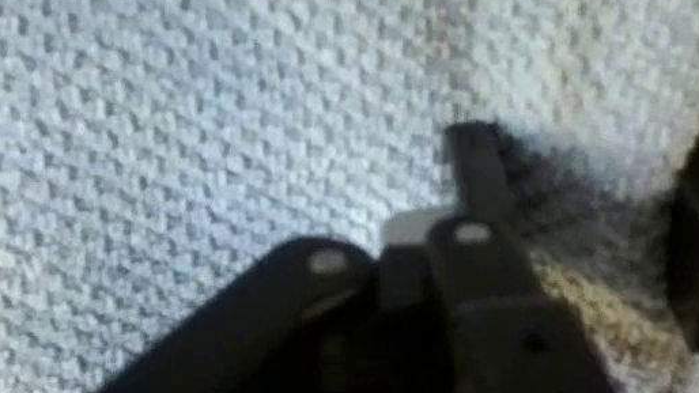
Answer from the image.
depth reading for the spot at pixel [350, 127] (metres): 0.161
the spot at pixel [14, 377] compared to the spot at pixel [468, 313], nearer: spot at pixel [468, 313]
camera depth of the spot at pixel [494, 180] (metres): 0.146
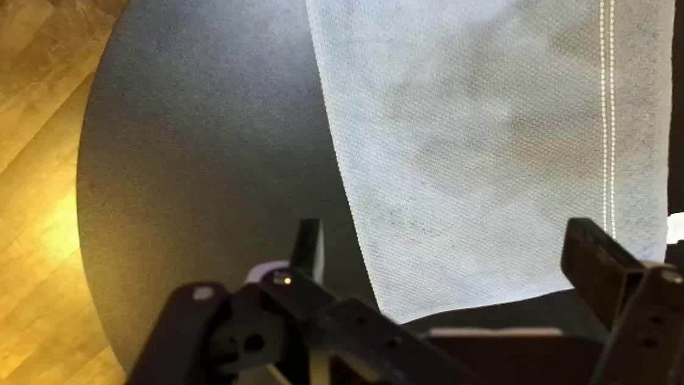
depth reading for the spot at pixel [27, 86] (metres): 1.477
camera depth of the spot at pixel [444, 254] (metres): 0.519
